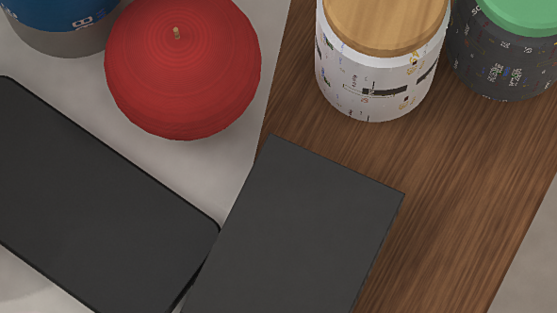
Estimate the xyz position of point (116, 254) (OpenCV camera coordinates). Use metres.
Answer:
(-0.084, 0.050, 0.741)

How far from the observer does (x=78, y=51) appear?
0.771m

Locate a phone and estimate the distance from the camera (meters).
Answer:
(70,206), 0.749 meters

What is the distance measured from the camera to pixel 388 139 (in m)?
0.766

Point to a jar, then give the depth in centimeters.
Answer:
(380, 25), 66.4 centimeters

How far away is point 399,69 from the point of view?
683 millimetres

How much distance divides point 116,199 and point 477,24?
0.209m

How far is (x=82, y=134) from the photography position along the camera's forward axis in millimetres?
759

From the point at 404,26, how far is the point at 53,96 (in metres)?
0.213

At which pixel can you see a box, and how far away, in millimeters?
(292,257), 720 millimeters

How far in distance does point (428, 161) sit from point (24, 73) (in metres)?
0.223

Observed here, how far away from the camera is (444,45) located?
780 mm

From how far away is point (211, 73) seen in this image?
70.4 cm

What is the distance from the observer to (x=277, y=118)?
77.0 cm

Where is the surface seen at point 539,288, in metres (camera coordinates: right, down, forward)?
(0.306, 0.155, 1.673)

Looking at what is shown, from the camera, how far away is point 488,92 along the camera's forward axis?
2.485 feet
